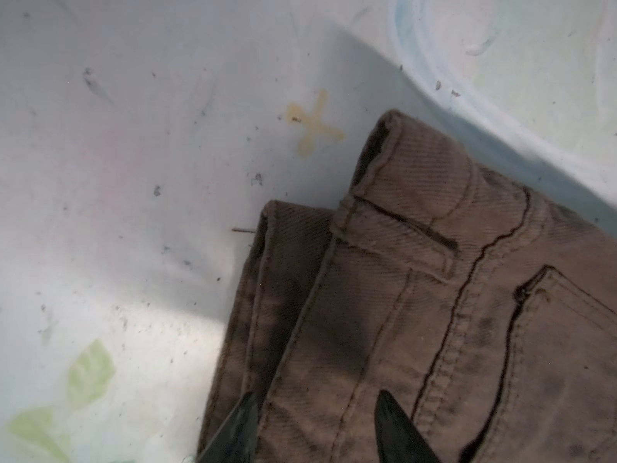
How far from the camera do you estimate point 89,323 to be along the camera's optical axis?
103mm

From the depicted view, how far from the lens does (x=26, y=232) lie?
0.09 m

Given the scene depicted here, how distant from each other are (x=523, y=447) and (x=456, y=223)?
13.6 centimetres

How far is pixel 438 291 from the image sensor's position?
4.71 inches

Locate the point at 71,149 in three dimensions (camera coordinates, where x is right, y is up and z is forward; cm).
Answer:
(-8.0, 2.6, 9.2)

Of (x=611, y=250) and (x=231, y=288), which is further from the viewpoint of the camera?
(x=611, y=250)

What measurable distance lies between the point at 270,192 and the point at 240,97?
33mm

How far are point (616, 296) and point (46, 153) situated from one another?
269 millimetres

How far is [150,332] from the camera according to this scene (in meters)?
0.11

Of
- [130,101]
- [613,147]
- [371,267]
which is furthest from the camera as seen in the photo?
[613,147]

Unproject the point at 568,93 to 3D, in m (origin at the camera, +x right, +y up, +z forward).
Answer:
(0.123, 0.061, 0.124)

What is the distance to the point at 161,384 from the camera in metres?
0.11

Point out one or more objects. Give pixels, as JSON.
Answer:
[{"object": "stiffer waistband", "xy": [415, 188]}]

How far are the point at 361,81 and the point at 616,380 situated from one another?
0.23 metres

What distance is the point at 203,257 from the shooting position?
0.350 feet

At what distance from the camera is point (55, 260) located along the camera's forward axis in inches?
3.83

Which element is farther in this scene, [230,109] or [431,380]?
[431,380]

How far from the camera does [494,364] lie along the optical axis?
129mm
